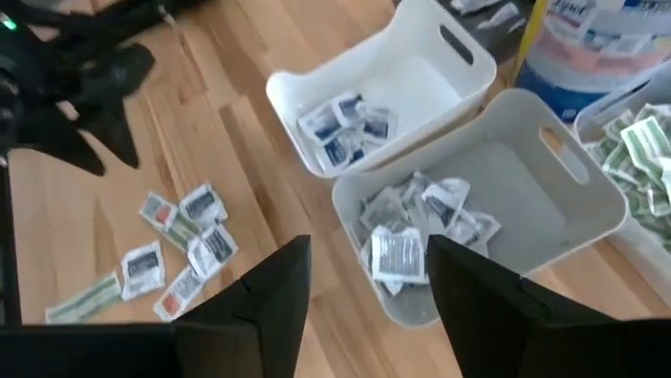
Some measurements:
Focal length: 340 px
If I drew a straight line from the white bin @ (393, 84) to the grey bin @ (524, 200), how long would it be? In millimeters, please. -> Best guess: 194 millimeters.
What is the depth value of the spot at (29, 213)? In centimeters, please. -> The spot at (29, 213) sits about 45.3 centimeters away.
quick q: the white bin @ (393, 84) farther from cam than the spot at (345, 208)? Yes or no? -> yes
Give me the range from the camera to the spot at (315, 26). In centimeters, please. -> Roughly 47.0 centimeters from the viewpoint.
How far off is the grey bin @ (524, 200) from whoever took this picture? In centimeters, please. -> 33.0 centimeters from the camera.
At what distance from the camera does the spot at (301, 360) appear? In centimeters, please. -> 32.3 centimeters or so.
